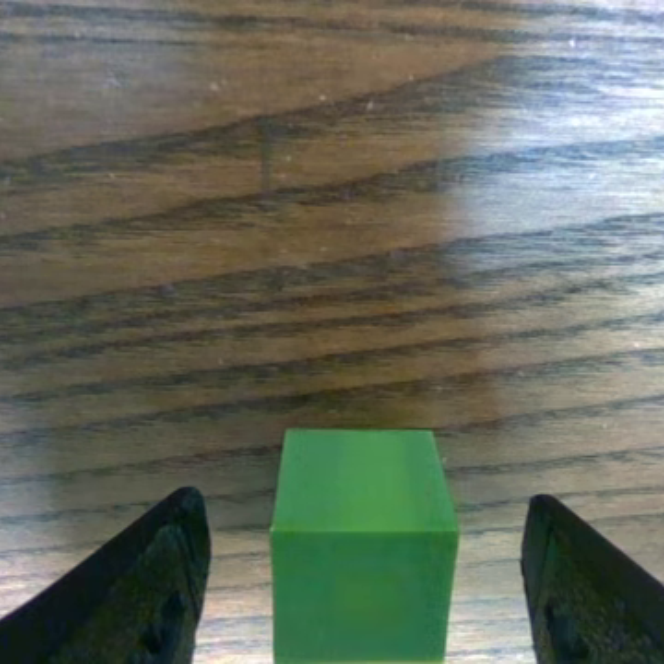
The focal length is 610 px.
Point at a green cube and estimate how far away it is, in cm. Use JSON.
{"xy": [367, 526], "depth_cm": 8.1}
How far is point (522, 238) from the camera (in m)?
0.094
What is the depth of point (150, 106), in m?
0.085
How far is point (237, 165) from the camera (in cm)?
8.8
